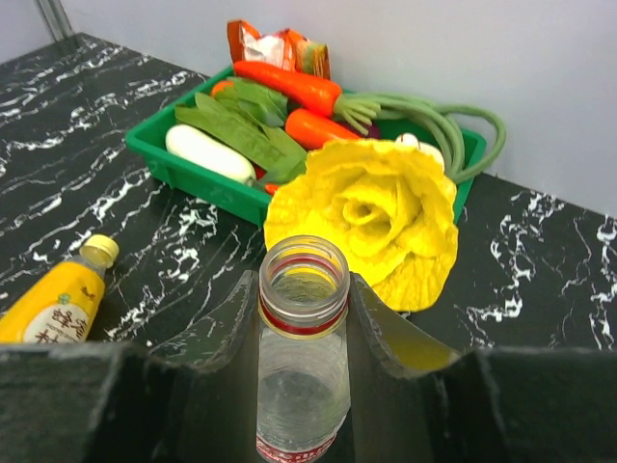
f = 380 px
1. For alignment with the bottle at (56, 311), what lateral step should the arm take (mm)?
Left 199 mm
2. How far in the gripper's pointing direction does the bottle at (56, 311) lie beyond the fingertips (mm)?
Approximately 64 mm
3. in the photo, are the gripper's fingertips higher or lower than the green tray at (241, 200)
Lower
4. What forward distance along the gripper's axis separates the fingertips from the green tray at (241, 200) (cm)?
Approximately 20.7 cm
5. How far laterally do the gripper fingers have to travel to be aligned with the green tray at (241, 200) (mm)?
Left 73 mm
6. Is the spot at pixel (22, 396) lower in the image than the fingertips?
Yes
